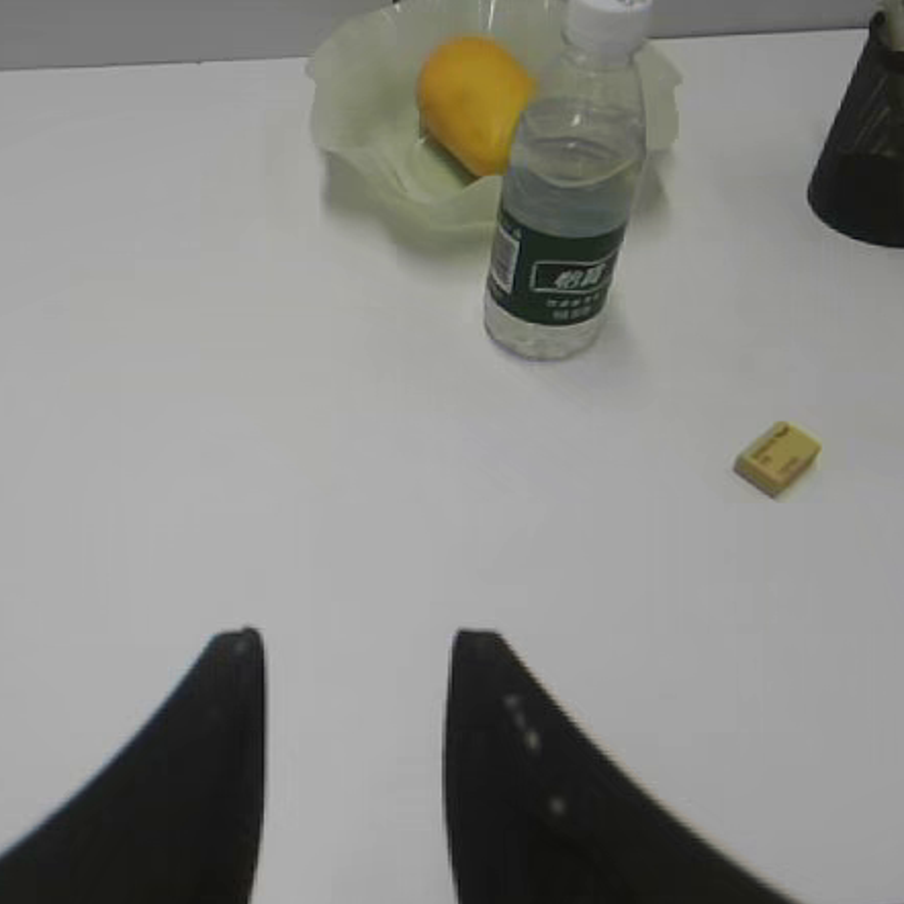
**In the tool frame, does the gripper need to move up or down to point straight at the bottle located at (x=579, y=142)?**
up

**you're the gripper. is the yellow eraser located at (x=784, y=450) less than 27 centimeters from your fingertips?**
no

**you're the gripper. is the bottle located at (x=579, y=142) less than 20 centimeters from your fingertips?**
no

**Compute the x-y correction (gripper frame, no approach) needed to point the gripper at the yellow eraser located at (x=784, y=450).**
right 19.2 centimeters; down 8.9 centimeters

